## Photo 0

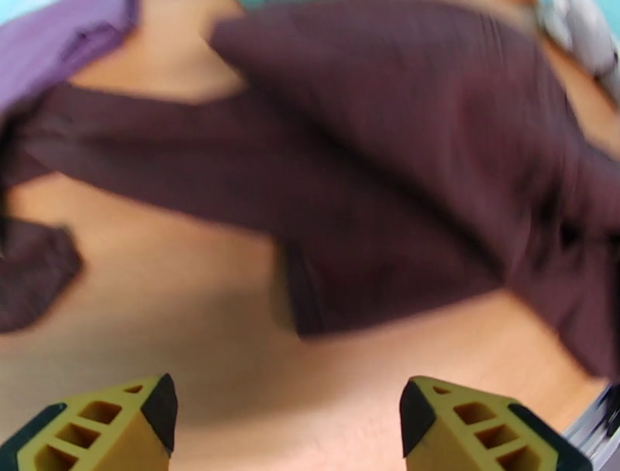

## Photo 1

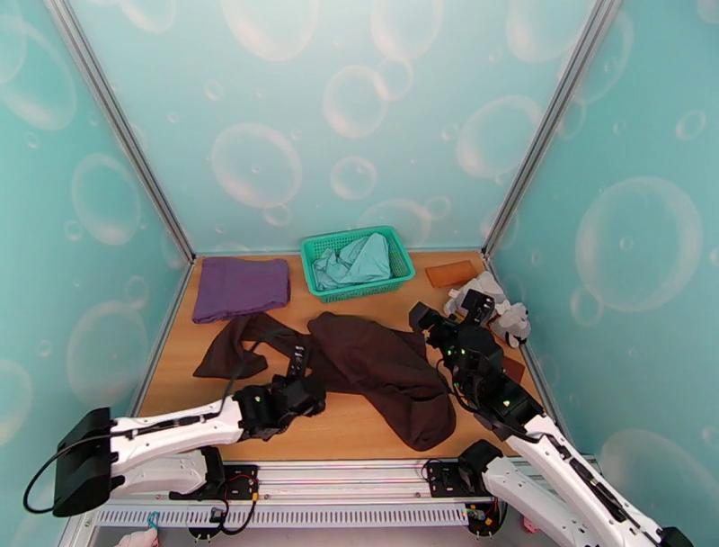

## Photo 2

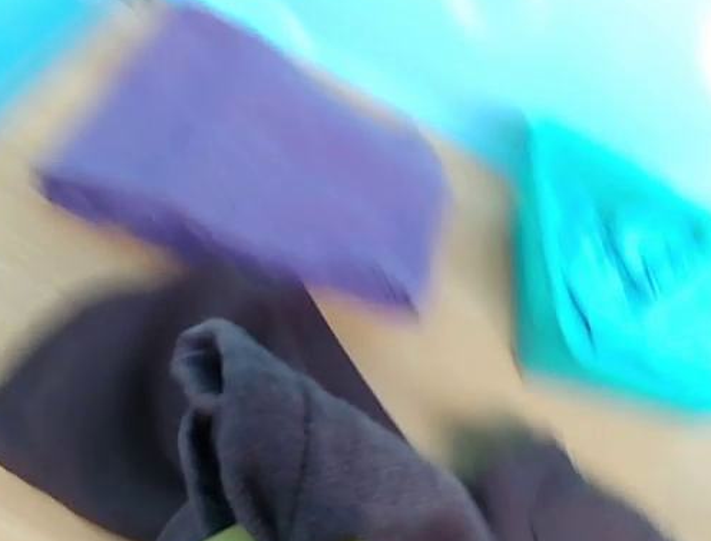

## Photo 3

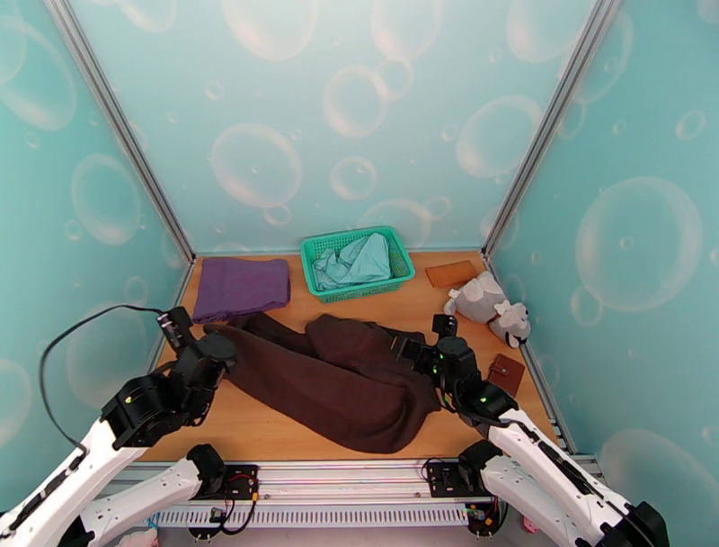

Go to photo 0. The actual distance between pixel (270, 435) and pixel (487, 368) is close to 14.7 cm.
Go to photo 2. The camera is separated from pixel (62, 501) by 31.3 cm.
